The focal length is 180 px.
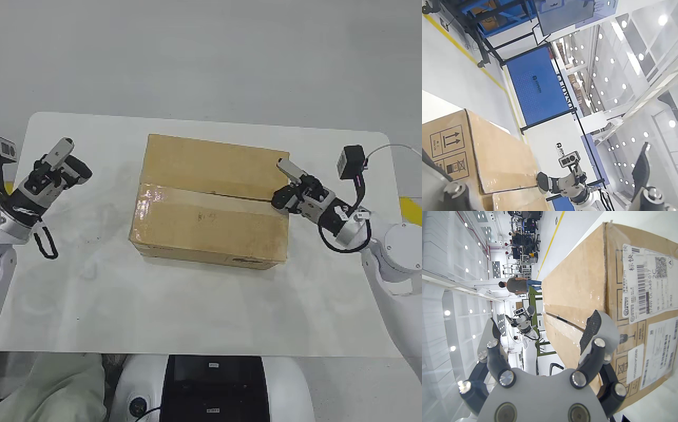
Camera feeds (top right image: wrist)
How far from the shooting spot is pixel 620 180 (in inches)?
273.83

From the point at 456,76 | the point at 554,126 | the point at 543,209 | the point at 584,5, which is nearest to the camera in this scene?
the point at 543,209

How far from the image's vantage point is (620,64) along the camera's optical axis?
19.547 feet

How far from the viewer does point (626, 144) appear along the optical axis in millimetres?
7335

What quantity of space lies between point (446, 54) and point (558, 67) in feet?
6.89

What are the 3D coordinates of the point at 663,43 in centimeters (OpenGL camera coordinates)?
(300.3, 164.4, -474.7)

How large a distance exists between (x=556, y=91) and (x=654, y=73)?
3.69 m

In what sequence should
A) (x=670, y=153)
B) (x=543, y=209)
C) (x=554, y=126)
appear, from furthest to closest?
(x=670, y=153), (x=554, y=126), (x=543, y=209)

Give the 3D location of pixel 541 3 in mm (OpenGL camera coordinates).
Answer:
(-98, 1264, -2423)

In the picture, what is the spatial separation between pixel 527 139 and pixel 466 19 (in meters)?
2.03

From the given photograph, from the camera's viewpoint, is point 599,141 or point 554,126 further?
point 599,141

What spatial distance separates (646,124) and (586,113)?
8.117ft

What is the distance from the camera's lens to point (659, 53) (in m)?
4.92

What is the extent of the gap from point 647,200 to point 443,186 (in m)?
0.09

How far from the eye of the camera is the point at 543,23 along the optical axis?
2723 mm

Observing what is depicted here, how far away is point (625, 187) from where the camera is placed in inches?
269.19

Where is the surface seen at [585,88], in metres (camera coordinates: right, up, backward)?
(1.324, 0.620, -6.686)

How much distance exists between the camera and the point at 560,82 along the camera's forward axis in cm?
358.8

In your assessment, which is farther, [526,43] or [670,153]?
[670,153]

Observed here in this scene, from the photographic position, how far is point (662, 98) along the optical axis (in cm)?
593.0

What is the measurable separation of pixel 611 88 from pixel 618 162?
3.17m

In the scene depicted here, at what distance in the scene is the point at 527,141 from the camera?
3306 millimetres
